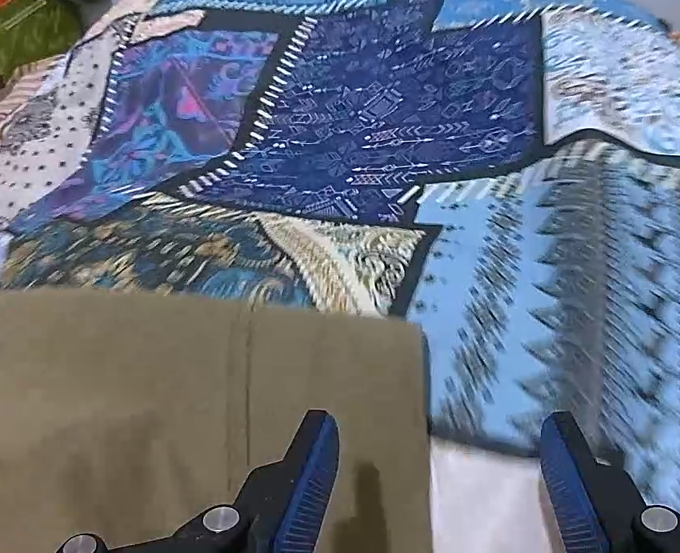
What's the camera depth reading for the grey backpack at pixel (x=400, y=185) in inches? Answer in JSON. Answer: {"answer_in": null}
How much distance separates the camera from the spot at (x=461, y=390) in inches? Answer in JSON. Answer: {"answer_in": 7}
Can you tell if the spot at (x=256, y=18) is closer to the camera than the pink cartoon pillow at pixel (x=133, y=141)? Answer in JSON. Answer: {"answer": null}
